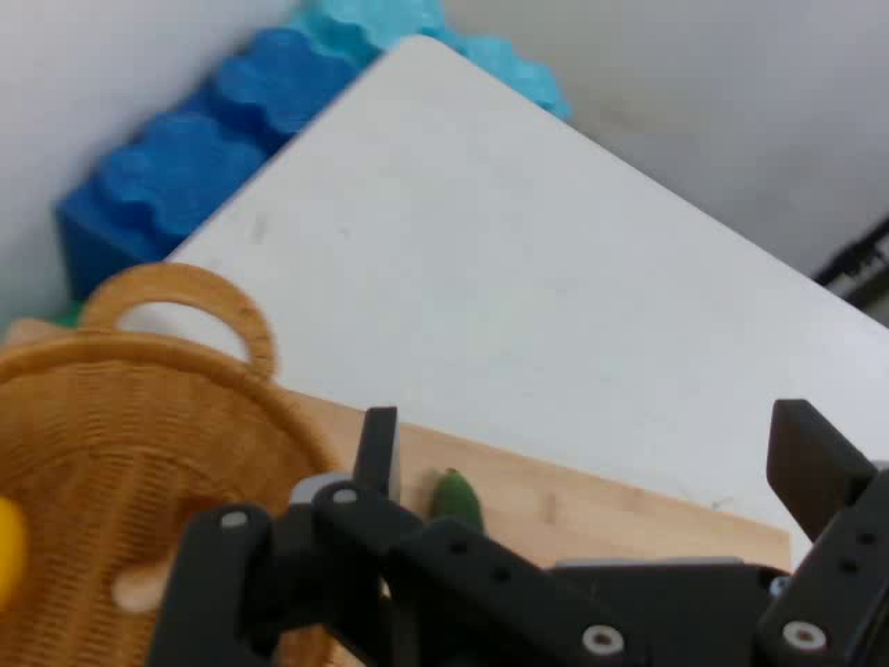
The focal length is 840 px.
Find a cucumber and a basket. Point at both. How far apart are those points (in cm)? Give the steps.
Cucumber: pixel (454, 500), depth ≈ 51.4 cm
Basket: pixel (121, 423), depth ≈ 49.2 cm
Difference across the image ≈ 20.0 cm
Depth difference = 51.4 - 49.2 = 2.2 cm
Distance = √(difference across the image² + depth difference²) = √(20.0² + 2.2²) = 20.1 cm
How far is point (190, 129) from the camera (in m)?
0.85
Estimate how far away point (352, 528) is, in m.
0.13
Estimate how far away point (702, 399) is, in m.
0.66
